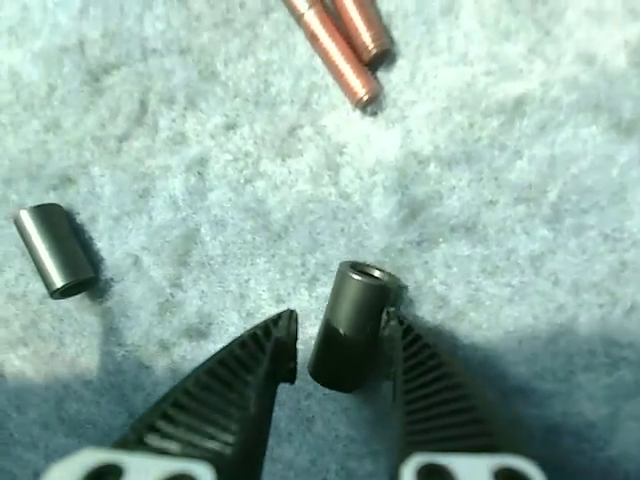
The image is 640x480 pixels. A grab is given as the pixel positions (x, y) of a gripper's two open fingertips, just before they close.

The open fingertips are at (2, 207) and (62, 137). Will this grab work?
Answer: No

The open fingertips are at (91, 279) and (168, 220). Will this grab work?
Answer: No

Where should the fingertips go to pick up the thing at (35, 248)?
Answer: [[26, 175], [101, 331]]

